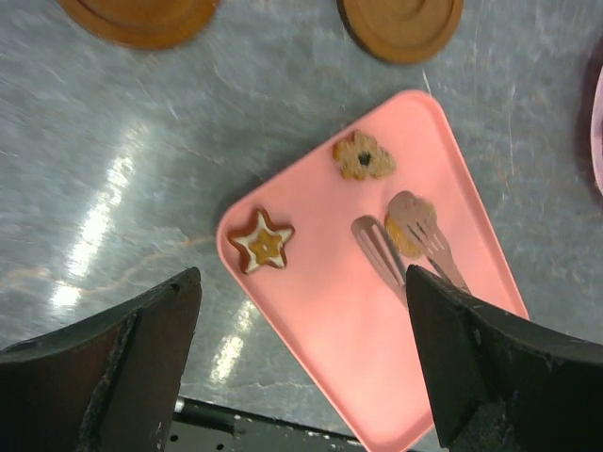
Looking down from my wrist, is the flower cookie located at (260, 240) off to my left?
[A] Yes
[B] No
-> A
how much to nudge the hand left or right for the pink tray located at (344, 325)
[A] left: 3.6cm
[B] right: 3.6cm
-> B
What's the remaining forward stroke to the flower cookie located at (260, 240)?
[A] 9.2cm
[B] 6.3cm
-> A
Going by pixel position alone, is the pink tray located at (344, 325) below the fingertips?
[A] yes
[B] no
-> A
